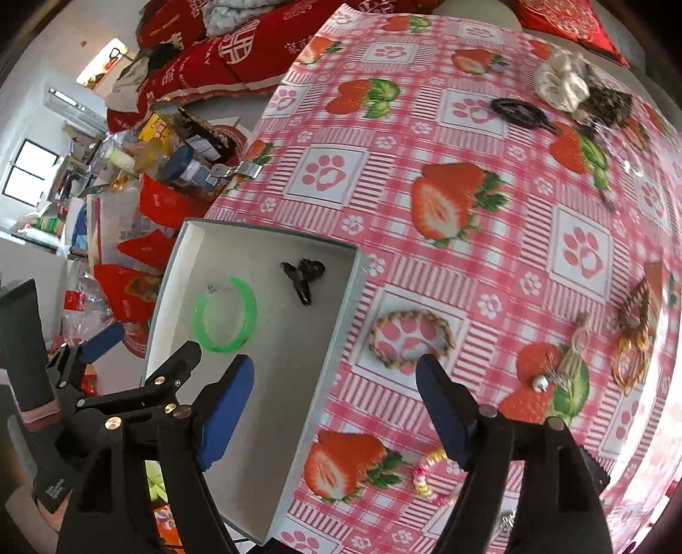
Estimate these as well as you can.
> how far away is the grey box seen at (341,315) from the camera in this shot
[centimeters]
17.2 cm
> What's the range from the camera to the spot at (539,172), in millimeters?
166 mm
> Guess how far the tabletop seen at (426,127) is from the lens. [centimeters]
21.2 cm
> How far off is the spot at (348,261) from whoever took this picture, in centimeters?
20.5 cm
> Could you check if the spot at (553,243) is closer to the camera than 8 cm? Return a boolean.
false
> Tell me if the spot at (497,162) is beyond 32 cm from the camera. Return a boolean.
false
